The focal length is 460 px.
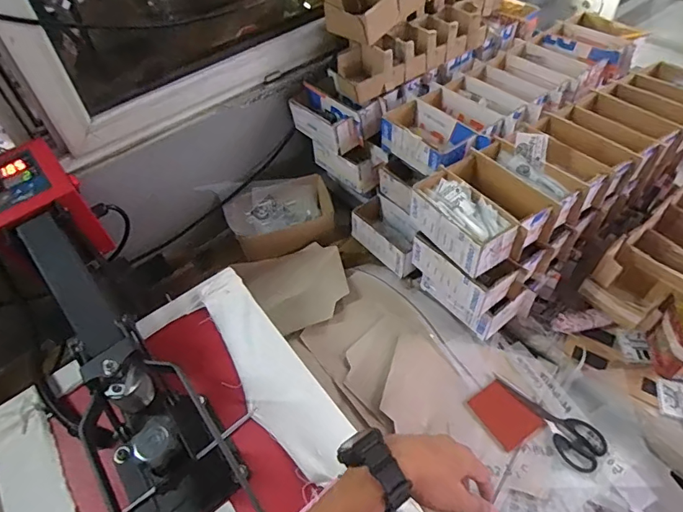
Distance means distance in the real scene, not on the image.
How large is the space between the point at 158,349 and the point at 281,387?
0.197 meters

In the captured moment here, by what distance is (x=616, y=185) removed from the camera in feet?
2.567

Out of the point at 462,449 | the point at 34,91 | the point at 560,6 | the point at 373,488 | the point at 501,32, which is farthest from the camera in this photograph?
the point at 560,6

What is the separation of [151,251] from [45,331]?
0.250 meters

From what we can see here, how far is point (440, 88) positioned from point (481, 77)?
0.387 ft

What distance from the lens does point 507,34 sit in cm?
104.2

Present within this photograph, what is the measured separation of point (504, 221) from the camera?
695 millimetres

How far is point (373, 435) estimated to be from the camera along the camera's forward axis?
1.358 ft

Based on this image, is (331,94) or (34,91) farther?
(331,94)

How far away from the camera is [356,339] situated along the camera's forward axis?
82.2cm

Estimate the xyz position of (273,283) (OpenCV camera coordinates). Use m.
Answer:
(-0.137, 0.055, 0.924)

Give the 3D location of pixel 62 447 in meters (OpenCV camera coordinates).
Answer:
(-0.375, 0.257, 0.611)

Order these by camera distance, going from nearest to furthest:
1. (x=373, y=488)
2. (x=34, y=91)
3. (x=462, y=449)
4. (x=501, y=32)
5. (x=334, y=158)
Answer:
(x=373, y=488)
(x=462, y=449)
(x=34, y=91)
(x=334, y=158)
(x=501, y=32)

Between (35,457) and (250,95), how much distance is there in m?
0.710

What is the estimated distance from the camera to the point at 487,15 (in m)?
1.064

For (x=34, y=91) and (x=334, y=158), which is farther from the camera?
(x=334, y=158)

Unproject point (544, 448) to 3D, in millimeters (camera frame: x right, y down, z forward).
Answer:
(306, 291, 729)

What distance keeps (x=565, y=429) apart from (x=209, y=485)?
0.536 m

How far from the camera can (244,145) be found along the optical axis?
38.12 inches

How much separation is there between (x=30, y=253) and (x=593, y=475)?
882mm

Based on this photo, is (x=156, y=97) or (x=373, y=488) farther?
(x=156, y=97)

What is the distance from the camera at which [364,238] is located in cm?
93.7

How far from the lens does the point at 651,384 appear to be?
0.754m
